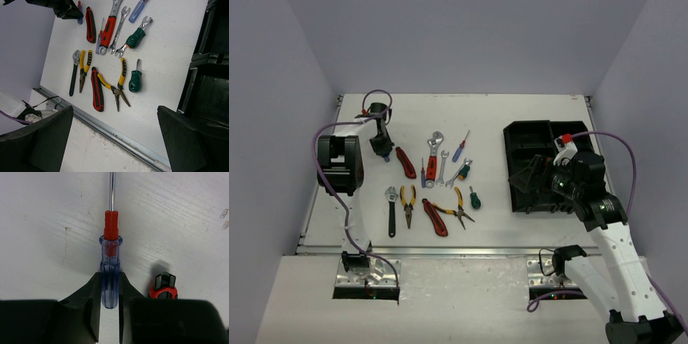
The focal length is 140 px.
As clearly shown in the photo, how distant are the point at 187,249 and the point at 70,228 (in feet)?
0.371

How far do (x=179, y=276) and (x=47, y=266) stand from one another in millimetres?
141

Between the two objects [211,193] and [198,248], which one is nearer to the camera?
[211,193]

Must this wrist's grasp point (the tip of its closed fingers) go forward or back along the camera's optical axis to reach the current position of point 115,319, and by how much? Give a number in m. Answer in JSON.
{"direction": "forward", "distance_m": 0.034}

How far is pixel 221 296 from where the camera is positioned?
160 mm

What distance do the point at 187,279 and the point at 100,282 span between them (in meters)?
0.097

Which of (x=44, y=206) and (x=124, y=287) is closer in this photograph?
(x=124, y=287)

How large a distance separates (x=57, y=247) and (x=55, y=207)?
3.9 centimetres

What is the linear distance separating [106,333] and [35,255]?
140mm

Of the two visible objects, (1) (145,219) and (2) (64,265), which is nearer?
(1) (145,219)

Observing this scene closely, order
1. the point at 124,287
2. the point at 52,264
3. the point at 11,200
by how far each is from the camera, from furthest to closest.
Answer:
the point at 52,264
the point at 11,200
the point at 124,287

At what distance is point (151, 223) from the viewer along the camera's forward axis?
0.125 meters

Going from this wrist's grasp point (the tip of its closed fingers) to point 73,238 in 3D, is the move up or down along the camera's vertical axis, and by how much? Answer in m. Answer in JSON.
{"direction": "up", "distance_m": 0.037}

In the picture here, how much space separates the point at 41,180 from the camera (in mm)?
112

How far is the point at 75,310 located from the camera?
0.149 feet

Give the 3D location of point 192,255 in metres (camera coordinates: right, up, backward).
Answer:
(0.076, 0.004, -0.137)

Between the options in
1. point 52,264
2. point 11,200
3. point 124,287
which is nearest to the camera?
point 124,287

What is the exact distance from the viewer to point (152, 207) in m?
0.118

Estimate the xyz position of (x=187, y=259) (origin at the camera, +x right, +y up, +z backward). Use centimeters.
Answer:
(7.3, 0.0, -14.0)

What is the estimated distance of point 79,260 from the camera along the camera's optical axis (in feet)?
0.474

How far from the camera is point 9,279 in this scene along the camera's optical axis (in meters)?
0.160

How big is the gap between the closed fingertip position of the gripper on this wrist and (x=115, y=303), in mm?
32

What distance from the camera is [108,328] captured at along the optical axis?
0.633 ft

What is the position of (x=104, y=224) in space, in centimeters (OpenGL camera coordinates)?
(-0.9, 3.2, -12.6)

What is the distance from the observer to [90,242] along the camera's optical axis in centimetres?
13.5

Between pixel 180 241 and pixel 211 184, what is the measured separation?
0.050 metres

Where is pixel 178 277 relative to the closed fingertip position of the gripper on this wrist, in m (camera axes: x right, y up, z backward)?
(0.074, -0.003, -0.001)
